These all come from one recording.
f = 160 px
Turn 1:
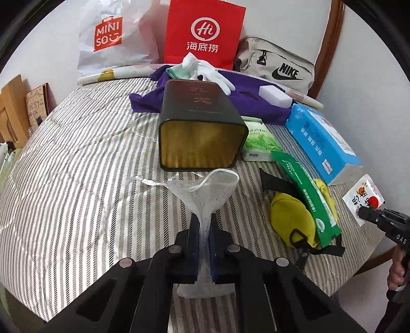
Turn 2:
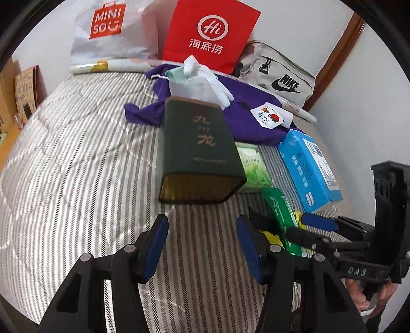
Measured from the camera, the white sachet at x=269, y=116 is 32 centimeters away.
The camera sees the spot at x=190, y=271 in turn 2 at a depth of 14 centimeters.
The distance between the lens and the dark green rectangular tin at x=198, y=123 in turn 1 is 12 centimeters.
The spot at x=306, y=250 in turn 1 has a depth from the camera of 12 centimeters.
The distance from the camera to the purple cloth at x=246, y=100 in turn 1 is 23 centimeters.
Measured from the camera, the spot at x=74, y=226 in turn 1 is 11 centimeters away.
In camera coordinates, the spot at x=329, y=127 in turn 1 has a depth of 21 centimeters.
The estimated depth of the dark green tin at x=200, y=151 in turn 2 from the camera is 14 centimeters.
